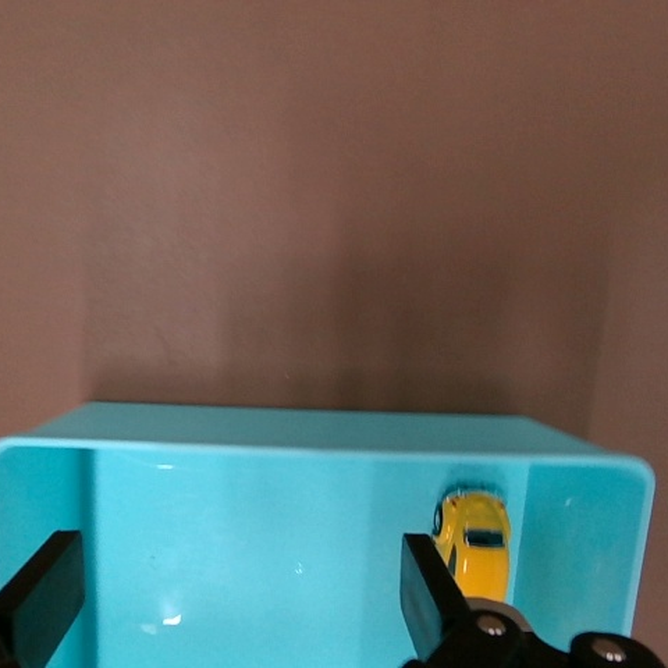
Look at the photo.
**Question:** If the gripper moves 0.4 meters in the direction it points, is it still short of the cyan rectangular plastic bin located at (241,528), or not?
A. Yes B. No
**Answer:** B

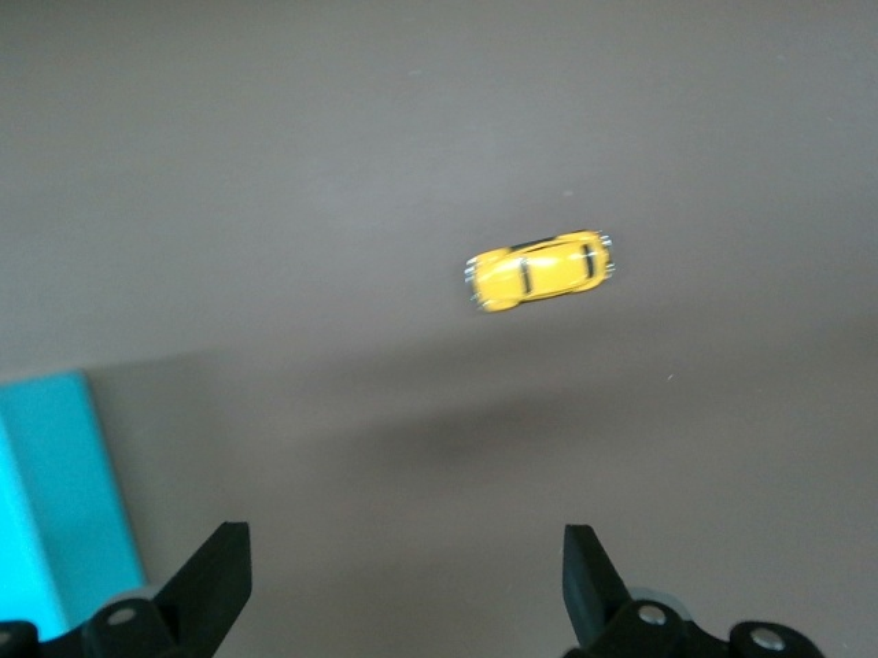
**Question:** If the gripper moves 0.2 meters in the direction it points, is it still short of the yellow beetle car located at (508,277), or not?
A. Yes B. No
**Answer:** A

